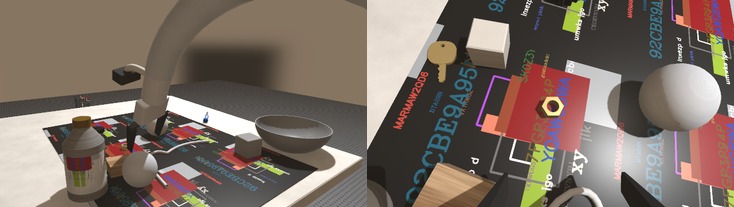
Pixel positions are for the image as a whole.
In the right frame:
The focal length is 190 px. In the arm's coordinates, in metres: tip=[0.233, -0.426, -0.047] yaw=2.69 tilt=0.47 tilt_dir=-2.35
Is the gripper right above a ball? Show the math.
Ball: pixel (679, 97)
Where the gripper would land: (555, 178)
Gap right in the picture ≈ 0.094 m
Gap up in the picture ≈ 0.065 m
Picture right, in the arm's axes = (cos(yaw), sin(yaw)) = (cos(2.69), sin(2.69)) = (-0.900, 0.436)
Picture up, in the arm's axes = (-sin(yaw), cos(yaw)) = (-0.436, -0.900)
Move = gap right × picture right + gap up × picture up = 0.094 × (-0.900, 0.436) + 0.065 × (-0.436, -0.900) = (-0.113, -0.018) m
Goal = tip + move = (0.233, -0.426) + (-0.113, -0.018) = (0.120, -0.444) m
Length of the move = √((-0.113)² + (-0.018)²) = 0.114 m
Lined up (within 0.02 m)? 0.114 ≥ 0.02, so no
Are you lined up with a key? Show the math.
Key: pixel (442, 56)
Where the gripper would land: (555, 178)
Gap right in the picture ≈ -0.117 m
Gap up in the picture ≈ 0.118 m
Picture right, in the arm's axes = (cos(yaw), sin(yaw)) = (cos(2.69), sin(2.69)) = (-0.900, 0.436)
Picture up, in the arm's axes = (-sin(yaw), cos(yaw)) = (-0.436, -0.900)
Move = gap right × picture right + gap up × picture up = -0.117 × (-0.900, 0.436) + 0.118 × (-0.436, -0.900) = (0.054, -0.157) m
Goal = tip + move = (0.233, -0.426) + (0.054, -0.157) = (0.287, -0.583) m
Length of the move = √(0.054² + (-0.157)²) = 0.166 m
Lined up (within 0.02 m)? 0.166 ≥ 0.02, so no
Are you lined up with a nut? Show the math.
Nut: pixel (554, 102)
Where the gripper would land: (555, 178)
Gap right in the picture ≈ -0.001 m
Gap up in the picture ≈ 0.073 m
Picture right, in the arm's axes = (cos(yaw), sin(yaw)) = (cos(2.69), sin(2.69)) = (-0.900, 0.436)
Picture up, in the arm's axes = (-sin(yaw), cos(yaw)) = (-0.436, -0.900)
Move = gap right × picture right + gap up × picture up = -0.001 × (-0.900, 0.436) + 0.073 × (-0.436, -0.900) = (-0.031, -0.066) m
Goal = tip + move = (0.233, -0.426) + (-0.031, -0.066) = (0.202, -0.492) m
Length of the move = √((-0.031)² + (-0.066)²) = 0.073 m
Lined up (within 0.02 m)? 0.073 ≥ 0.02, so no
